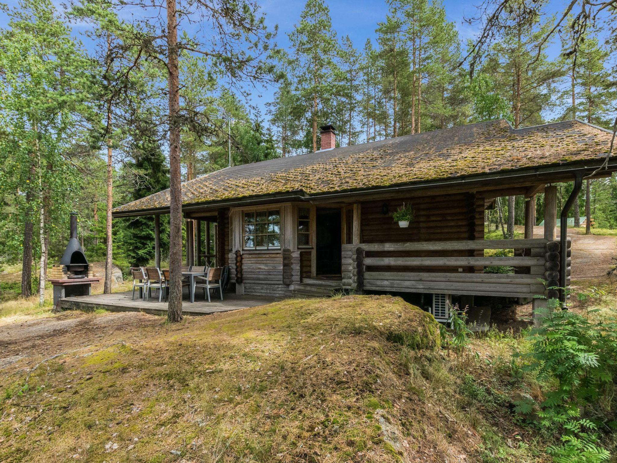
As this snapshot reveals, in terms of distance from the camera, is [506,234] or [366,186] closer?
[366,186]

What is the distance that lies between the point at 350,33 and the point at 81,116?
15692 millimetres

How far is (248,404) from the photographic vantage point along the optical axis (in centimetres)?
218

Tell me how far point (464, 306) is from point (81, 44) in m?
17.1

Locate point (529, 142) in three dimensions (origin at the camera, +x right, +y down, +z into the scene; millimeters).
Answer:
(4585, -1847, 6258)

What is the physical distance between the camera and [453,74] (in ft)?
59.1

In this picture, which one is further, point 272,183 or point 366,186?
point 272,183

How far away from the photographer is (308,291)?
7.68 metres

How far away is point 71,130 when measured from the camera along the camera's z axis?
39.8 feet

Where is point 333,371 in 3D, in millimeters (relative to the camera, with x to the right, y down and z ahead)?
(204, 1120, 2418)

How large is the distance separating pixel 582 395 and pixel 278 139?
24.4 m

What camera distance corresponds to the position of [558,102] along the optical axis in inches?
655

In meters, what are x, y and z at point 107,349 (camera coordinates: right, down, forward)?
(-2.30, 1.35, 3.45)

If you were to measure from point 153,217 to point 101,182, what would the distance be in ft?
12.8

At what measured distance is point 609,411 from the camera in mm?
2457

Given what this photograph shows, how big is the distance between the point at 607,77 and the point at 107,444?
70.7 ft

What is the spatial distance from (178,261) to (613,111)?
877 inches

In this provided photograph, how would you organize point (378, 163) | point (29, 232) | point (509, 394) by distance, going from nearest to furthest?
point (509, 394), point (378, 163), point (29, 232)

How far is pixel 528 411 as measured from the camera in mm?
2414

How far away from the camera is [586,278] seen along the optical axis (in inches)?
387

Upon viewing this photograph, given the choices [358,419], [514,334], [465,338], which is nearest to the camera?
[358,419]

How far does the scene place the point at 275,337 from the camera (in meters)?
3.22

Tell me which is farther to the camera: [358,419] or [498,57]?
[498,57]
